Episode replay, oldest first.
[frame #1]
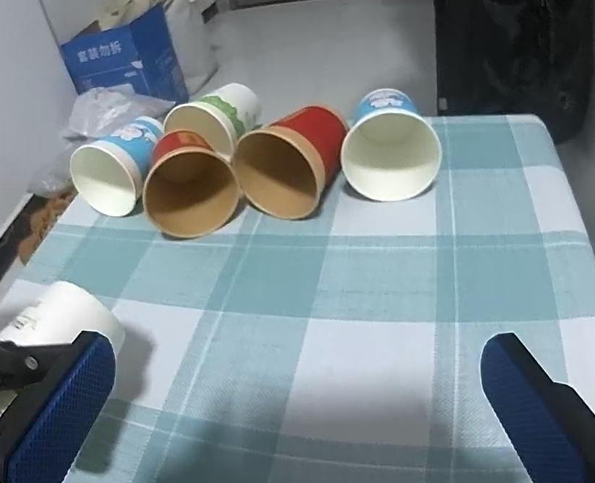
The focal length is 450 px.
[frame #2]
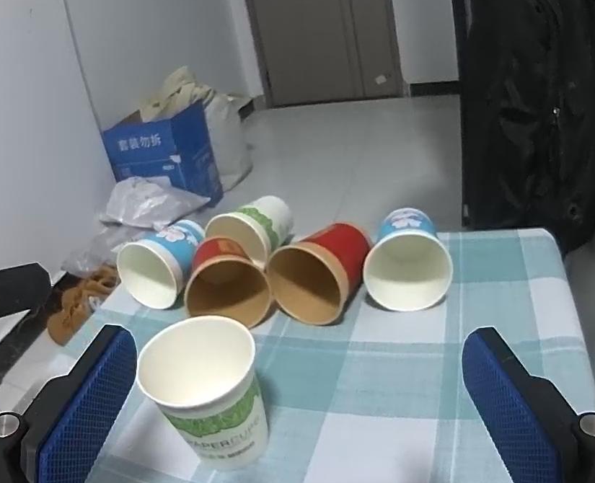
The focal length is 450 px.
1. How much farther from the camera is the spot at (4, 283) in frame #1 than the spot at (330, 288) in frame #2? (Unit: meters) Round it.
0.57 m
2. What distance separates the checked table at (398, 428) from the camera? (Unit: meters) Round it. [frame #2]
0.26 m
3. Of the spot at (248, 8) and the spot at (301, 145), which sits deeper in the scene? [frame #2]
the spot at (248, 8)
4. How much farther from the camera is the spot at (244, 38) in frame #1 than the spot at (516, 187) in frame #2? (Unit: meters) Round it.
1.40 m
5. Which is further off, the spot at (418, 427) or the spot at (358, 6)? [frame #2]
the spot at (358, 6)
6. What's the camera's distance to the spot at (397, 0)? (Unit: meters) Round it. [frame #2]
2.07 m
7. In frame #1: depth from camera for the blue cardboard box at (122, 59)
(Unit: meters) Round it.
1.17 m
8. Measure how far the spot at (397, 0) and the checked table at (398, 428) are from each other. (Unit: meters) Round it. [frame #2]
2.33 m
